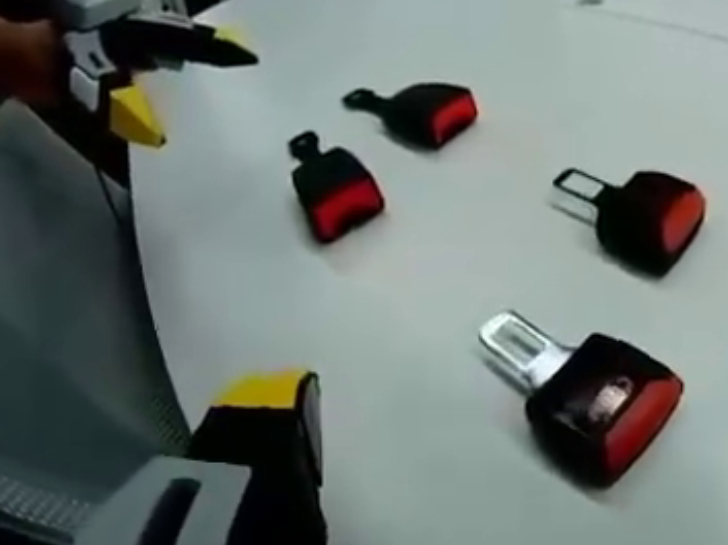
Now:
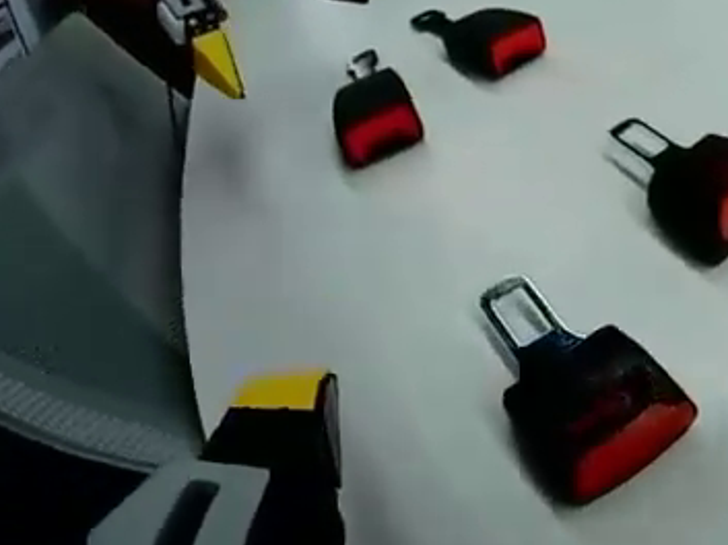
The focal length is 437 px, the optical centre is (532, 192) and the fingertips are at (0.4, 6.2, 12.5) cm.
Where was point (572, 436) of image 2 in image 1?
[590, 425]
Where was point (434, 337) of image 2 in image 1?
[441, 374]
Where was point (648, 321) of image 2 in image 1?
[621, 323]
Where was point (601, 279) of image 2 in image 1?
[573, 302]
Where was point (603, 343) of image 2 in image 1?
[593, 348]
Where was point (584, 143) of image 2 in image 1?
[531, 195]
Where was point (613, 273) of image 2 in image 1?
[581, 295]
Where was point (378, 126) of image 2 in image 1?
[342, 202]
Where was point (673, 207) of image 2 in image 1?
[619, 236]
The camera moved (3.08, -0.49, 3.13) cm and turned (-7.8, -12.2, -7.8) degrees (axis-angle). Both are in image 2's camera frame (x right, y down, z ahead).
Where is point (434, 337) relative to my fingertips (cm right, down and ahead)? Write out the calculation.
Same point in image 1: (441, 374)
Lens distortion: noticeable, but triangulation still works here
Without the rotation = (441, 374) rotated by (7.8, 12.2, 7.8) degrees = (519, 297)
Disparity in x = 519 - 434 = 85 px
Pixels from centre = 519 - 532 = -13 px
Depth = (focal length * move right - pixels from centre * move ahead) / disparity = (437 * 3.08 - (-13) * 3.13) / 85 = (1345.96 - (-40.69)) / 85 = 1386.65 / 85 = 16.3 cm
Right of the camera ≈ -3.9 cm
Down from the camera ≈ 5.8 cm
From the fingertips = (right, down, depth) - fingertips = (-3.9, 5.8, 16.3) - (0.4, 6.2, 12.5) = (-4.3, -0.4, 3.8) cm
Is that point where the fingertips would close? no
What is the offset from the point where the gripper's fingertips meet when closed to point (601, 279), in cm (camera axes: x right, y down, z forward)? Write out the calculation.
Same point in image 1: (573, 302)
Lens distortion: small
Without the rotation = (573, 302) rotated by (7.8, 12.2, 7.8) degrees = (656, 255)
Disparity in x = 656 - 601 = 55 px
Pixels from centre = 656 - 532 = 124 px
Depth = (focal length * move right - pixels from centre * move ahead) / disparity = (437 * 3.08 - 124 * 3.13) / 55 = (1345.96 - 388.12) / 55 = 957.84 / 55 = 17.4 cm
Right of the camera = (x - centre x) * depth / focal length = (601 - 532) * 17.4 / 437 = 2.7 cm
Down from the camera = (y - centre y) * depth / focal length = (279 - 192) * 17.4 / 437 = 3.5 cm
From the fingertips = (right, down, depth) - fingertips = (2.7, 3.5, 17.4) - (0.4, 6.2, 12.5) = (2.3, -2.7, 4.9) cm
Is that point where the fingertips would close? no
